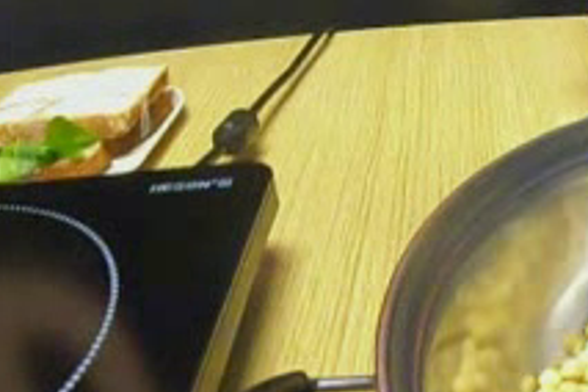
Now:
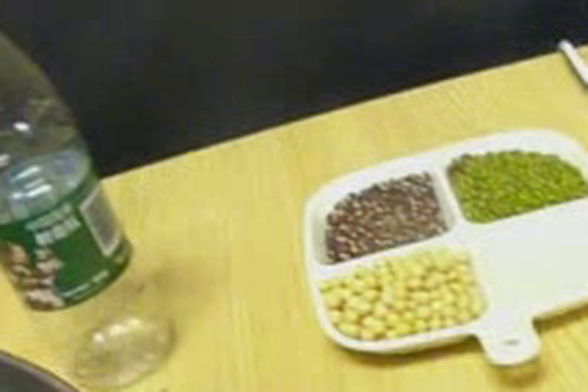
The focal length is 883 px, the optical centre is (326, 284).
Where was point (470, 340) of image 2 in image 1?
out of view
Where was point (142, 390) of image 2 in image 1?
out of view
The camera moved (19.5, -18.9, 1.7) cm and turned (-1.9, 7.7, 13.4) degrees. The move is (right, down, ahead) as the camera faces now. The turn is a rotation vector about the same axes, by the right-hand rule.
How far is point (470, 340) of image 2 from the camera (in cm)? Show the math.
Match in image 1: out of view, so can't triangulate
Depth by eye ≈ 40.0 cm
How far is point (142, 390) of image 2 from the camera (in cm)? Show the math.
Match in image 1: out of view, so can't triangulate
Depth by eye ≈ 43.3 cm
